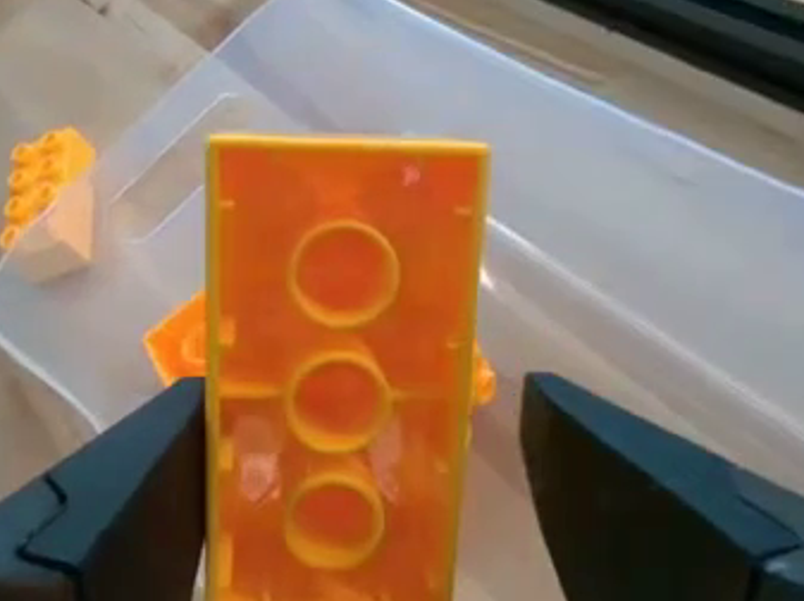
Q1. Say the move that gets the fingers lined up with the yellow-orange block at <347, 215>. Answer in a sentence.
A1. You point straight at the yellow-orange block at <347, 215> after moving 0.5 cm left and 3.0 cm up.

